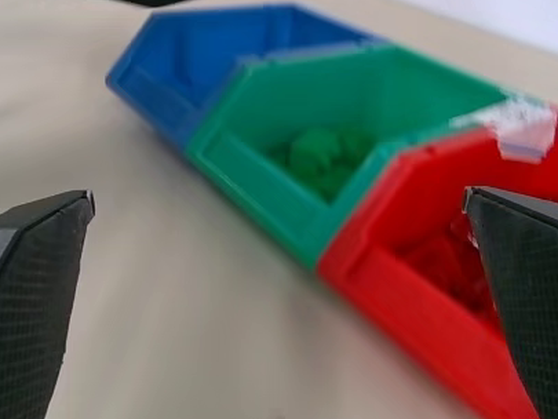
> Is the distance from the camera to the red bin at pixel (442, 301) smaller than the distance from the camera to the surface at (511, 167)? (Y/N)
Y.
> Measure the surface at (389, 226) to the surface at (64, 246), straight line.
18.9 cm.
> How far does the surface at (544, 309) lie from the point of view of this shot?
7.9 cm.
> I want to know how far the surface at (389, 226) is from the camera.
25.6 cm.
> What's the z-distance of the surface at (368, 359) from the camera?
23.8 cm.
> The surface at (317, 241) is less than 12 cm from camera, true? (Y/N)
N.
